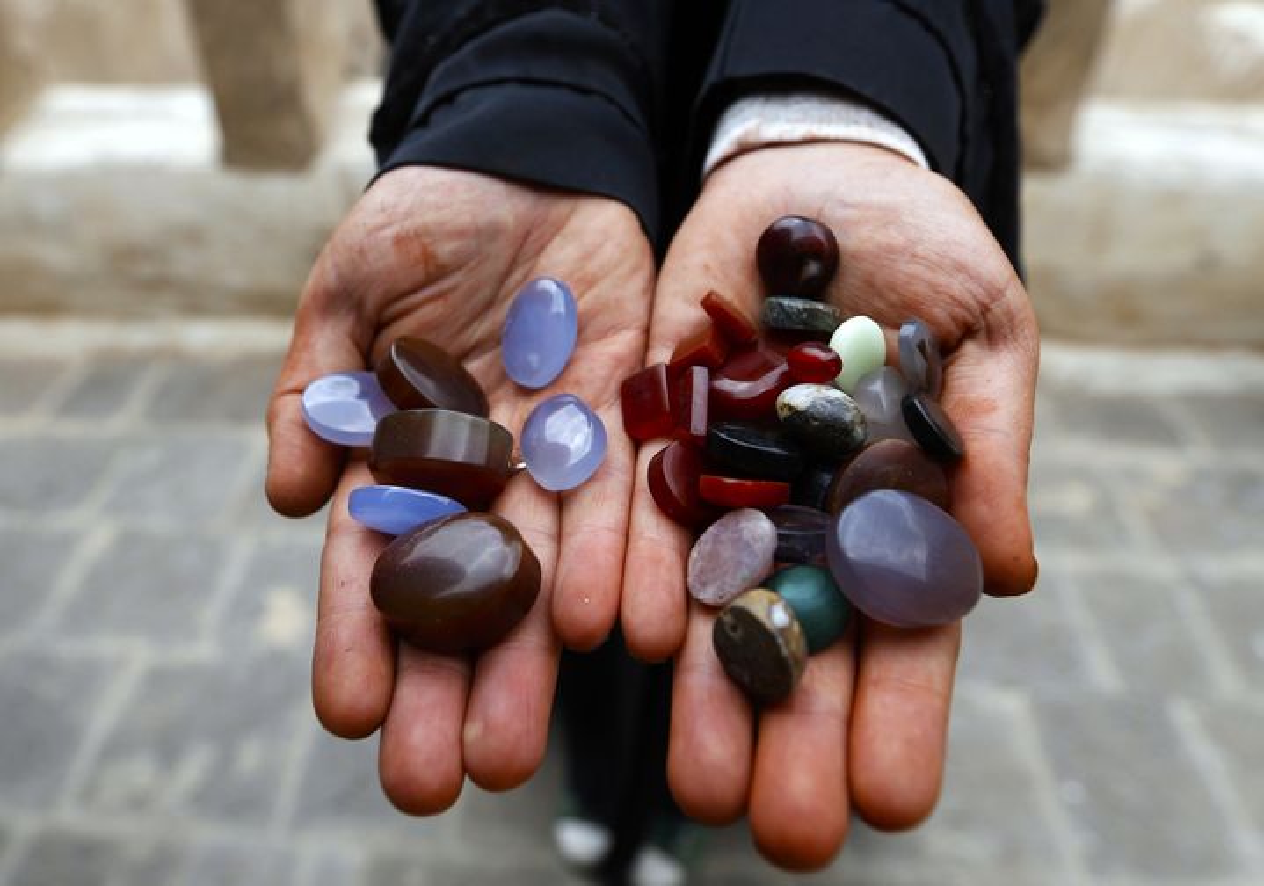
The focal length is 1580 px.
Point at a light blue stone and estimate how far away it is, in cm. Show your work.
Pixel: (398, 508)
Edge pixels: (347, 507), (464, 508)
Apparent span = sqrt((464 - 347)^2 + (508 - 507)^2) = 117 px
Physical span ≈ 2.8 cm
Depth = focal length * physical span / apparent span = 1580 * 2.8 / 117 = 37.8 cm
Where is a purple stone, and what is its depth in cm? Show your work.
Pixel: (904, 559)
Edge pixels: (834, 522), (978, 600)
Apparent span = sqrt((978 - 834)^2 + (600 - 522)^2) = 164 px
Physical span ≈ 3.7 cm
Depth = focal length * physical span / apparent span = 1580 * 3.7 / 164 = 35.6 cm
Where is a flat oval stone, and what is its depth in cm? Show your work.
Pixel: (456, 582)
Edge pixels: (373, 600), (538, 565)
Apparent span = sqrt((538 - 373)^2 + (600 - 565)^2) = 169 px
Physical span ≈ 3.8 cm
Depth = focal length * physical span / apparent span = 1580 * 3.8 / 169 = 35.5 cm
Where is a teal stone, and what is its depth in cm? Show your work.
Pixel: (813, 603)
Edge pixels: (788, 568), (837, 639)
Apparent span = sqrt((837 - 788)^2 + (639 - 568)^2) = 86 px
Physical span ≈ 2.0 cm
Depth = focal length * physical span / apparent span = 1580 * 2.0 / 86 = 36.7 cm
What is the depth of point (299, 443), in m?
0.40
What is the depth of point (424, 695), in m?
0.36
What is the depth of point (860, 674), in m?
0.36
